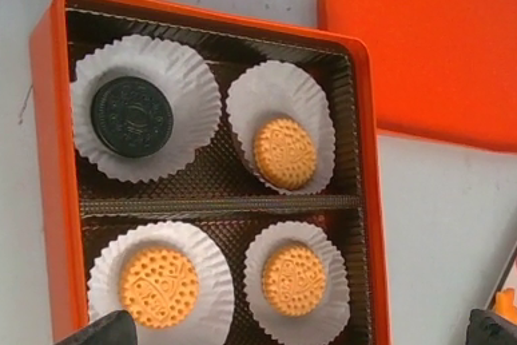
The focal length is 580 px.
How far is the dark cookie seen at (130, 115) from me, looking through this camera? In centimeters, please. Just the number.
=> 32.7
Compared to 2.1 cm, is the dark cookie seen at (130, 115) wider?
=> yes
Checking: how far is the orange box seen at (47, 171) from my camera right now? In centimeters, please. Just the number.
=> 29.4
